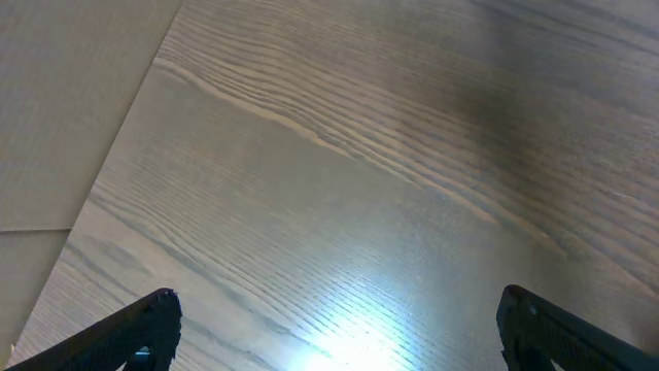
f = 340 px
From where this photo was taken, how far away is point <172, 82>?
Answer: Roughly 41.8 centimeters
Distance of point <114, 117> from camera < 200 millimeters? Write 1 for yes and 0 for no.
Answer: 0
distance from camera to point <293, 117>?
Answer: Roughly 37.4 centimeters
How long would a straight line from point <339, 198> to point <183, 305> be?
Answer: Roughly 21.6 centimeters
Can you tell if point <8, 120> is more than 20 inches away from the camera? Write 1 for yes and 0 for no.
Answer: 0
